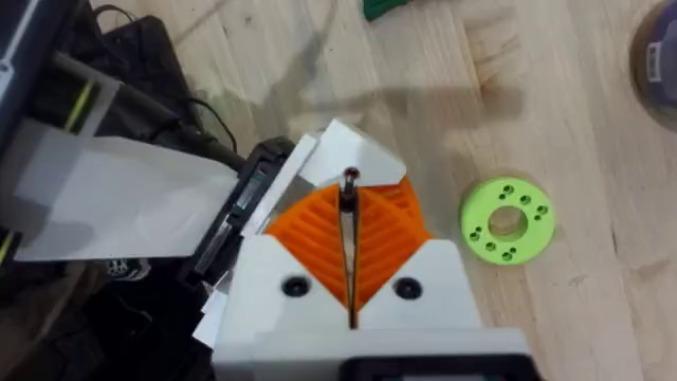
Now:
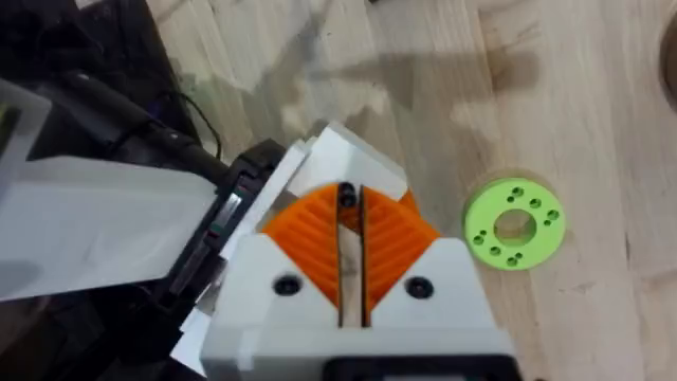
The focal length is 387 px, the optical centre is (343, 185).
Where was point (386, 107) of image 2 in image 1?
[384, 114]
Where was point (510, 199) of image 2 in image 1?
[502, 196]
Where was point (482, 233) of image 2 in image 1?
[478, 229]
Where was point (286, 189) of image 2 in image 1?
[298, 175]
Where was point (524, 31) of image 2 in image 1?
[506, 43]
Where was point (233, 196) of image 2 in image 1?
[252, 180]
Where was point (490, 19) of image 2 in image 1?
[475, 34]
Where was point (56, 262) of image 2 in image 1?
[106, 227]
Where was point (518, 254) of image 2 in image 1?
[513, 249]
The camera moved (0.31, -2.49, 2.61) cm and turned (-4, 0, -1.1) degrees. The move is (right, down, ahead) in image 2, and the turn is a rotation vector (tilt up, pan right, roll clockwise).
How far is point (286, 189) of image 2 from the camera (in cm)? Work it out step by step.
Same point in image 1: (298, 175)
Lens distortion: small
Without the rotation = (298, 175) rotated by (4, 0, 1.1) degrees = (298, 147)
Parallax in y = 147 - 189 = -42 px
Pixels from centre = 147 - 185 = -38 px
Depth = (focal length · move down - pixels from centre · move ahead) / parallax = (387 · (-2.49) - (-38) · 2.61) / (-42) = (-963.63 - (-99.18)) / (-42) = -864.45 / (-42) = 20.6 cm
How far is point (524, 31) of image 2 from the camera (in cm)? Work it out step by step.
Same point in image 1: (506, 43)
Lens distortion: small
Without the rotation = (506, 43) rotated by (4, 0, 1.1) degrees = (514, 15)
Parallax in y = 15 - 31 = -16 px
Pixels from centre = 15 - 185 = -170 px
Depth = (focal length · move down - pixels from centre · move ahead) / parallax = (387 · (-2.49) - (-170) · 2.61) / (-16) = (-963.63 - (-443.7)) / (-16) = -519.93 / (-16) = 32.5 cm
